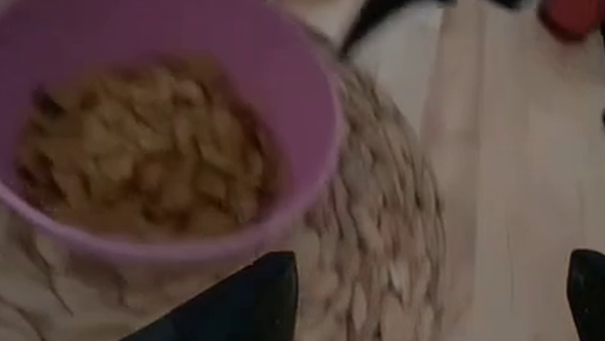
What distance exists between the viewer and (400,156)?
36.5 centimetres

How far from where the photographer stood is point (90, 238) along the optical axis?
210mm

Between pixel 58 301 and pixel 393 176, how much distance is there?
198 mm

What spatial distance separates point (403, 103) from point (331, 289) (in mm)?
167

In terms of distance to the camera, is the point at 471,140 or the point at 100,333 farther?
the point at 471,140

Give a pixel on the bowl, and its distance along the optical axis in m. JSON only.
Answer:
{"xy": [144, 127], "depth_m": 0.263}

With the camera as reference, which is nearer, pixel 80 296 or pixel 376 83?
pixel 80 296

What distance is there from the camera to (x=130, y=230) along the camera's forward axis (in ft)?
0.808

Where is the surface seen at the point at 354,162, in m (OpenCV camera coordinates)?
(0.034, -0.005, 0.347)

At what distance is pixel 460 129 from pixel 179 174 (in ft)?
0.756

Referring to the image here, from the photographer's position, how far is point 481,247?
348 millimetres

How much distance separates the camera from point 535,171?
1.333ft

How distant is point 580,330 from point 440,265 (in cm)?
23.8

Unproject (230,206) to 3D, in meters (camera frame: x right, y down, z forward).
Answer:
(-0.033, 0.017, 0.264)

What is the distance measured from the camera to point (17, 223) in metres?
0.274

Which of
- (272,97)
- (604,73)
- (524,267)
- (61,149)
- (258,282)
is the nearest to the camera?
(258,282)

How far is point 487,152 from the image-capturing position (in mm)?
401

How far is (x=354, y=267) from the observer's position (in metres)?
0.306
